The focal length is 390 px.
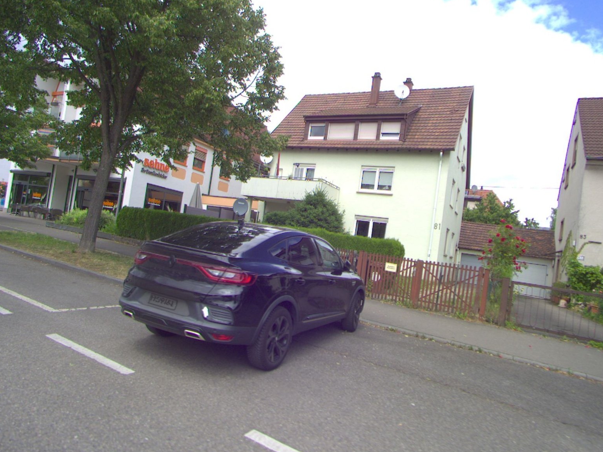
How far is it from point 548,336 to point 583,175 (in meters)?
13.7

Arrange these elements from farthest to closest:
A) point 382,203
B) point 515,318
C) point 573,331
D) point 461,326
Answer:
point 382,203 > point 515,318 > point 573,331 > point 461,326

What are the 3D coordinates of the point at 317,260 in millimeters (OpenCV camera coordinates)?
(226, 451, 5250)

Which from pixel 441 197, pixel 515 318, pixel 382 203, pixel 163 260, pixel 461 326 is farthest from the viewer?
pixel 382 203

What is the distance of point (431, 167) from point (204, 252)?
1844 cm

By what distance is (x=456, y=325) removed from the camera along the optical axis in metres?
8.07

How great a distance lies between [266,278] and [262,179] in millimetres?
18482

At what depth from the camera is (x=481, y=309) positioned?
8570mm

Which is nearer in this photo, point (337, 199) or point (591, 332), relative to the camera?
point (591, 332)

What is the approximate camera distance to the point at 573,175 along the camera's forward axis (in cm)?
2098

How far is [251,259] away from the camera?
403 centimetres

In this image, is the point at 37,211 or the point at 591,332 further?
the point at 37,211

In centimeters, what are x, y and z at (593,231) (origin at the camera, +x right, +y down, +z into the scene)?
(1334, 24, 1708)

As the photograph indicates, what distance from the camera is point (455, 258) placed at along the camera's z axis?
25.7 metres

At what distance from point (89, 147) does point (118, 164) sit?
40.2 inches

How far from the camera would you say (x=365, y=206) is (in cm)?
2173

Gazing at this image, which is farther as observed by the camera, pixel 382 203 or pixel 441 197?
pixel 382 203

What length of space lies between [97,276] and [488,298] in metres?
9.08

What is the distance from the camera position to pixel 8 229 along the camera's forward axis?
15.7m

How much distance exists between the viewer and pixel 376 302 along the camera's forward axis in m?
9.78

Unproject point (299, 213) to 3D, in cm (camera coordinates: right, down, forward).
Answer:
(-9, -56, 1871)

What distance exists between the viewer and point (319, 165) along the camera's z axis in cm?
2333

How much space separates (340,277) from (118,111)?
27.2 ft
